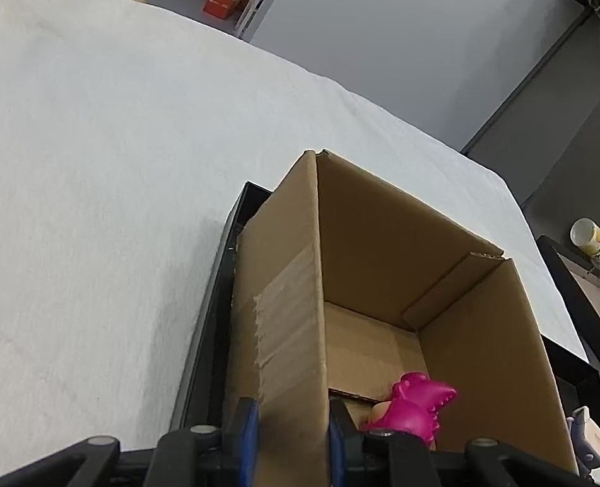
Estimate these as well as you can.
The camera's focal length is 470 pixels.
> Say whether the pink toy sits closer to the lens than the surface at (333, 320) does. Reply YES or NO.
YES.
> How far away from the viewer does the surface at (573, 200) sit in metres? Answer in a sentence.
As far as I can tell, the surface at (573, 200) is 0.838m from the camera.
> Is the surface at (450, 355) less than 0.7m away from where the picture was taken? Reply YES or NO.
YES.
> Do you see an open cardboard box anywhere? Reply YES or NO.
YES.
